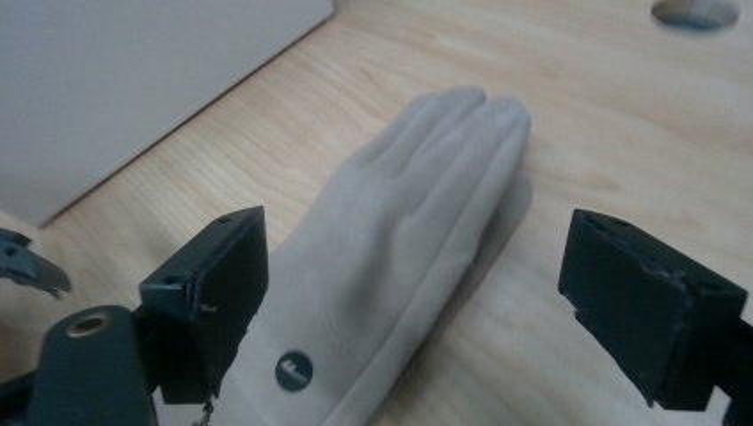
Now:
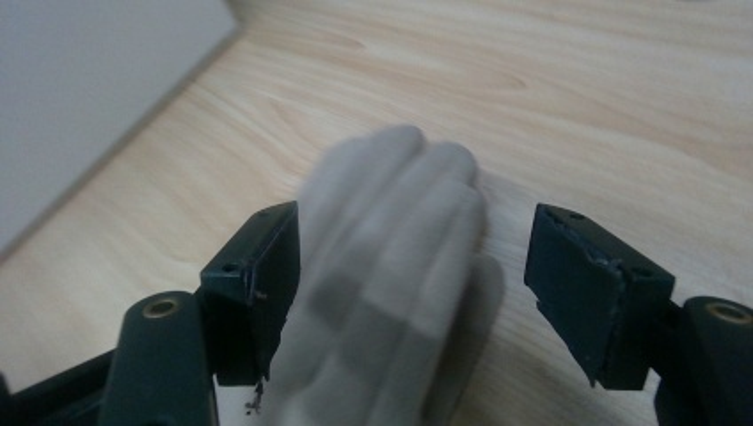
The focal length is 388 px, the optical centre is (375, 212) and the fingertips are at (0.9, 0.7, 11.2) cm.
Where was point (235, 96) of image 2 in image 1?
[331, 61]
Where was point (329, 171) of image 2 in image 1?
[408, 117]
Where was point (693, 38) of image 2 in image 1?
[682, 56]
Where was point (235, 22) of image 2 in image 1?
[333, 8]
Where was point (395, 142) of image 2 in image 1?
[463, 96]
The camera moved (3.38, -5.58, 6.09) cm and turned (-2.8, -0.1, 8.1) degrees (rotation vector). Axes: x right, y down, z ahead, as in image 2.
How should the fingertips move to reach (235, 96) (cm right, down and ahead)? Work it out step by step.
Same point in image 1: (331, 61)
Lens distortion: small
Corrected for the turn = (331, 61) rotated by (2.8, 0.1, -8.1) degrees = (308, 47)
Shift in x = 308 - 235 = 73 px
Pixels from centre = 308 - 375 = -67 px
Depth = (focal length * move right - pixels from centre * move ahead) / shift = (388 * 3.38 - (-67) * 6.09) / 73 = (1311.44 - (-408.03)) / 73 = 1719.47 / 73 = 23.6 cm
Right of the camera = (x - centre x) * depth / focal length = (235 - 375) * 23.6 / 388 = -8.5 cm
Down from the camera = (y - centre y) * depth / focal length = (96 - 212) * 23.6 / 388 = -7.1 cm
From the fingertips = (right, down, depth) - fingertips = (-8.5, -7.1, 23.6) - (0.9, 0.7, 11.2) = (-9.4, -7.8, 12.4) cm
Would closing now pinch that exact spot? no
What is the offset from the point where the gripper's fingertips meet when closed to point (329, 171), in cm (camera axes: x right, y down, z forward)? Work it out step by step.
Same point in image 1: (408, 117)
Lens distortion: small
Corrected for the turn = (408, 117) rotated by (2.8, 0.1, -8.1) degrees = (394, 93)
Shift in y = 93 - 171 = -78 px
Pixels from centre = 93 - 212 = -119 px
Depth = (focal length * move down - pixels from centre * move ahead) / shift = (388 * (-5.58) - (-119) * 6.09) / (-78) = (-2165.04 - (-724.71)) / (-78) = -1440.33 / (-78) = 18.5 cm
Right of the camera = (x - centre x) * depth / focal length = (329 - 375) * 18.5 / 388 = -2.2 cm
Down from the camera = (y - centre y) * depth / focal length = (171 - 212) * 18.5 / 388 = -2.0 cm
From the fingertips = (right, down, depth) - fingertips = (-2.2, -2.0, 18.5) - (0.9, 0.7, 11.2) = (-3.1, -2.7, 7.3) cm
Would closing now pinch that exact spot? no
